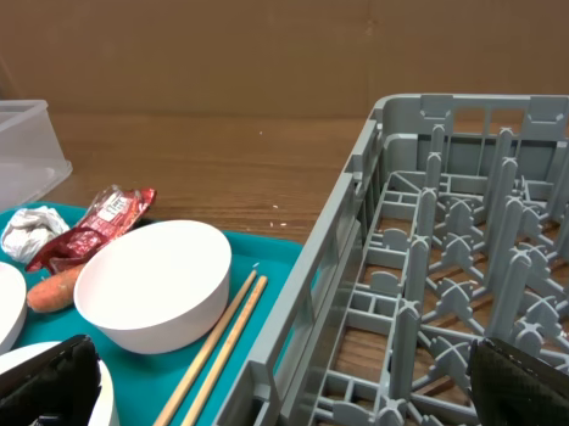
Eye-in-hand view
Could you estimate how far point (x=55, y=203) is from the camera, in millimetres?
approximately 516 millimetres
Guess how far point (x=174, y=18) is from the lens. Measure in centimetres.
approximately 63.7 centimetres
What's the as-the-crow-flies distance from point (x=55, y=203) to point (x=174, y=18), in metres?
approximately 0.348 metres
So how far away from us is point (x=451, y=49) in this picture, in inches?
approximately 20.5 inches
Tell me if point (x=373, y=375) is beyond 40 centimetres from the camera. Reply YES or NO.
NO
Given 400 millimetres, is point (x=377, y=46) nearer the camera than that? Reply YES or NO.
NO
